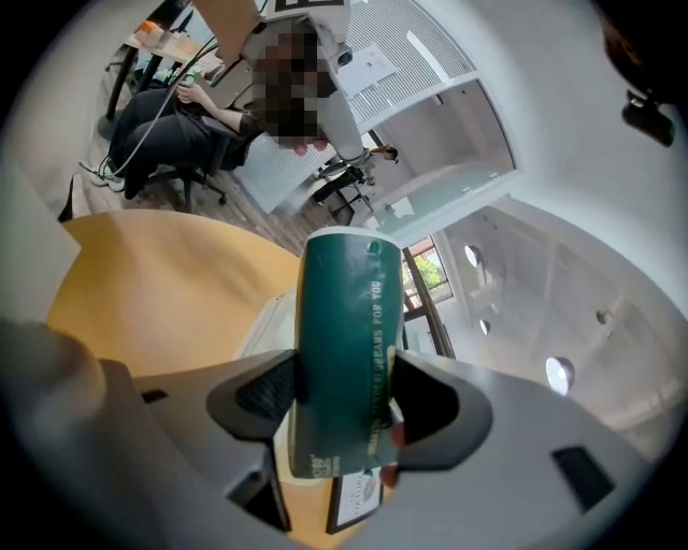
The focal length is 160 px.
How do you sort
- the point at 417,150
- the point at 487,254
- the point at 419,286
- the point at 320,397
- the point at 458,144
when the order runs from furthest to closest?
1. the point at 487,254
2. the point at 417,150
3. the point at 458,144
4. the point at 419,286
5. the point at 320,397

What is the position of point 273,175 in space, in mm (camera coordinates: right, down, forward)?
(-597, -811, 1188)

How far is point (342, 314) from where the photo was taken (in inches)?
3.55

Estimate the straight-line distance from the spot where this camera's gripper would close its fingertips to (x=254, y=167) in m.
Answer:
1.62

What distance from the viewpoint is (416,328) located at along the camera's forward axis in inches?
209.72

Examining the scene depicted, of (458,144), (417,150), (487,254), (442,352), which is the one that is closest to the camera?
(442,352)

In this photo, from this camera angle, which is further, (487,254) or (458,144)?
(487,254)

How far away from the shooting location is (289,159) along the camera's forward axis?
1.09 meters

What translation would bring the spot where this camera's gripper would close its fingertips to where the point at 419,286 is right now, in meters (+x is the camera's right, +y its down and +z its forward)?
(0.538, 0.050, 0.974)

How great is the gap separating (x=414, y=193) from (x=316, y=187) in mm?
1835

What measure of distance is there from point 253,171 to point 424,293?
1.69 metres

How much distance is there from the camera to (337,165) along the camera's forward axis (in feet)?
7.56

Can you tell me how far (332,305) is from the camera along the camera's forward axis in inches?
3.64

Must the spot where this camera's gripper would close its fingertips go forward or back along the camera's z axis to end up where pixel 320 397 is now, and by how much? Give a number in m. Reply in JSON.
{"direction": "back", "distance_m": 0.025}

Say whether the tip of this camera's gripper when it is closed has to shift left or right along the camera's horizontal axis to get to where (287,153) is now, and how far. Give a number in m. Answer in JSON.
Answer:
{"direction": "left", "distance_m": 0.437}

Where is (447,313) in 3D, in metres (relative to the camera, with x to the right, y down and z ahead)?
(3.766, 1.514, 5.241)

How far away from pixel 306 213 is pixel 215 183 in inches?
47.95

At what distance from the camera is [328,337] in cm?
8.8

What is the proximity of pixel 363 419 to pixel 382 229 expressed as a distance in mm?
1587

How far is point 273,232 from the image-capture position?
143.3cm

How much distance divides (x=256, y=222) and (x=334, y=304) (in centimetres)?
150.1

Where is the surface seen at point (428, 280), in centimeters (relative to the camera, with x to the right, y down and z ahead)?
(277.2, 30.5, 500.4)

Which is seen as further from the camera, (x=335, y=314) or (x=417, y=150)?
(x=417, y=150)

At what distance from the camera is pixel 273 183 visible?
4.029ft

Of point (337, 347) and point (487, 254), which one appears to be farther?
point (487, 254)

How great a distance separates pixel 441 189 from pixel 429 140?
221.6 centimetres

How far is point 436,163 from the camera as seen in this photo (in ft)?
8.79
